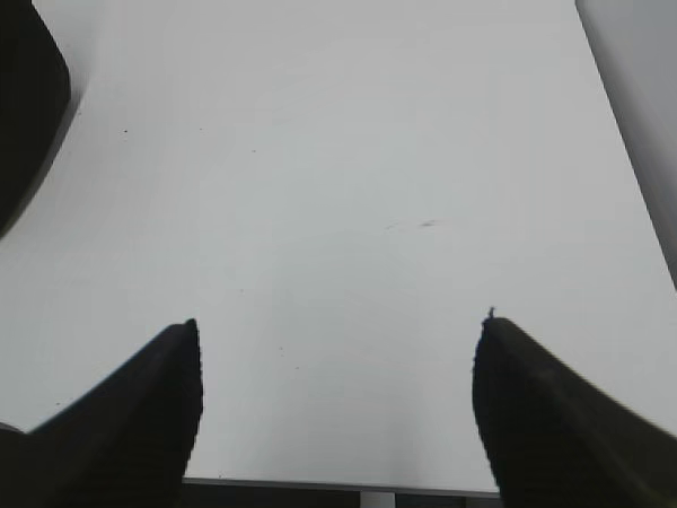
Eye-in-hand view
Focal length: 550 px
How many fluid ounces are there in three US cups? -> Three US cups hold 24 US fluid ounces.
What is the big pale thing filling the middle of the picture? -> A flat white surface with small marks
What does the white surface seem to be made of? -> It looks like a smooth painted or laminated board, though it could be plastic.
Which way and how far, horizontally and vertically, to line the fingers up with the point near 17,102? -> Left 20 centimetres, up 1 centimetre.
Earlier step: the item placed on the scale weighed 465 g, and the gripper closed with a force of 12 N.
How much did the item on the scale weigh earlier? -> It weighed 465 g.
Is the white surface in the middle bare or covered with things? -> Bare, apart from small marks
